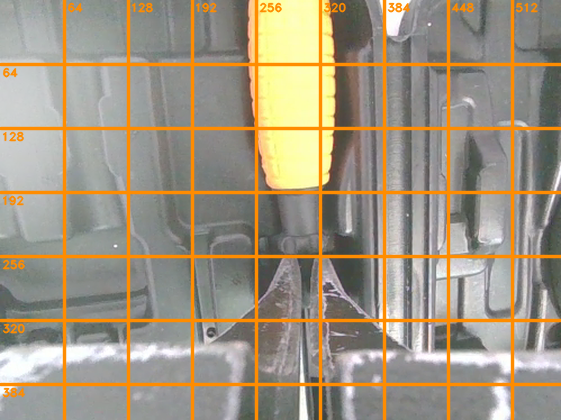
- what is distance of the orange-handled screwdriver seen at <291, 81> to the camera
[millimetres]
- 116 millimeters or so.
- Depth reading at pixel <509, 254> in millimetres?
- Maybe 155 millimeters.
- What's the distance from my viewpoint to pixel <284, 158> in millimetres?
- 122 millimeters, roughly.
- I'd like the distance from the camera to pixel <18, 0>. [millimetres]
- Maybe 120 millimeters.
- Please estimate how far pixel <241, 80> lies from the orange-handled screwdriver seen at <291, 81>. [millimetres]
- Estimated: 19 millimeters.
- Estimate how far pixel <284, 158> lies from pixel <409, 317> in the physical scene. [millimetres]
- They're about 63 millimeters apart.
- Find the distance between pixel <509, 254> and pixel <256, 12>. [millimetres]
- I'd say 121 millimeters.
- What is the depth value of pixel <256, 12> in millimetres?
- The depth is 114 millimeters.
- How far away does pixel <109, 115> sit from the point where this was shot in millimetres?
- 128 millimeters from the camera.
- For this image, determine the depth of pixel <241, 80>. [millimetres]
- Around 127 millimeters.
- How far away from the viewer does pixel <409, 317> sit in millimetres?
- 134 millimeters or so.
